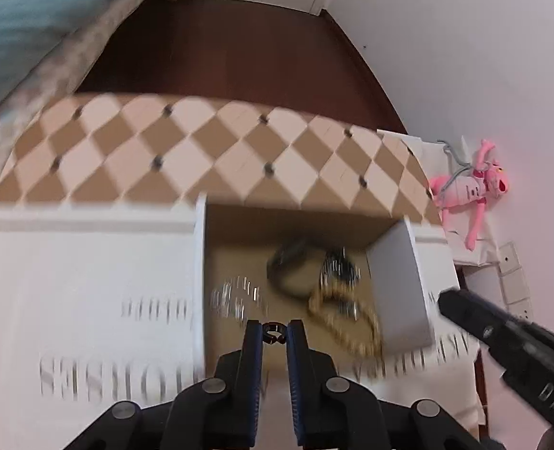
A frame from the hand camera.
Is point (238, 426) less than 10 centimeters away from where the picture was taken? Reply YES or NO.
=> YES.
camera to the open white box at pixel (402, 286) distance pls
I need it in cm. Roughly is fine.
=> 24 centimeters.
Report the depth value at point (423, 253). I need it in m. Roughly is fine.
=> 0.33 meters.
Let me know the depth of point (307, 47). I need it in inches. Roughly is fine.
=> 57 inches.
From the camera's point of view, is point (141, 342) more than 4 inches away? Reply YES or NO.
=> YES.
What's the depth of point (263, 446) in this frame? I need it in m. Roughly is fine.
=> 0.19 meters.
